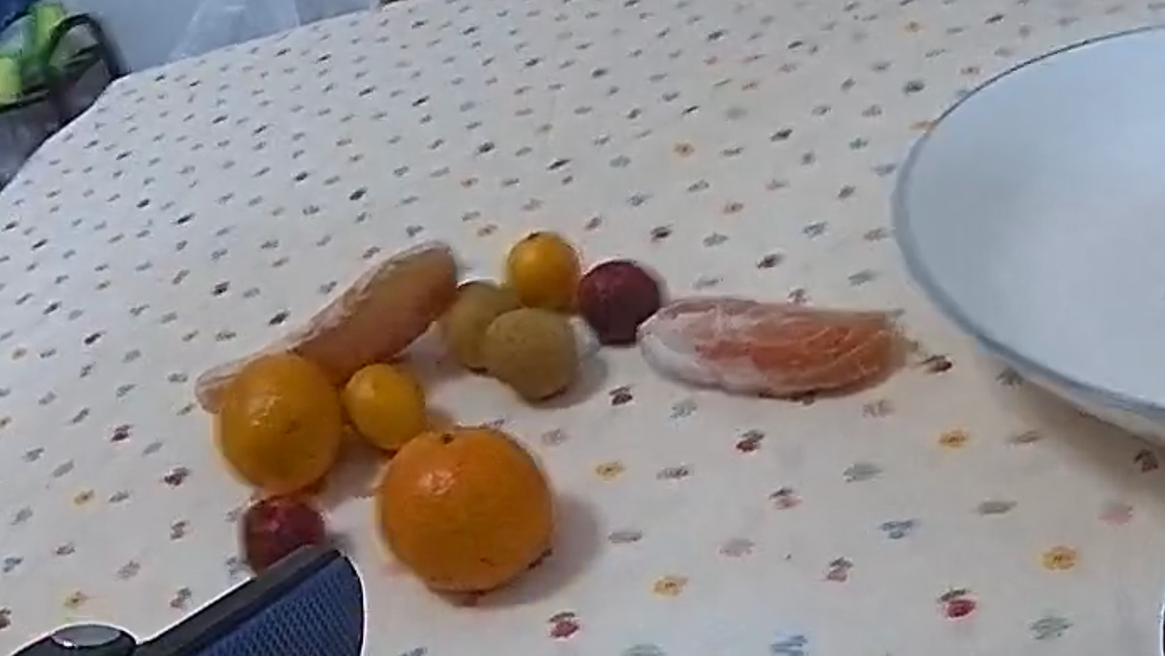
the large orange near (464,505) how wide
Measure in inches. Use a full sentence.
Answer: The width across the large orange near (464,505) works out to 1.6 inches.
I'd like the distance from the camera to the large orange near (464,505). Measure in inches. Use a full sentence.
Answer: The camera sees the large orange near (464,505) at a depth of 11.1 inches.
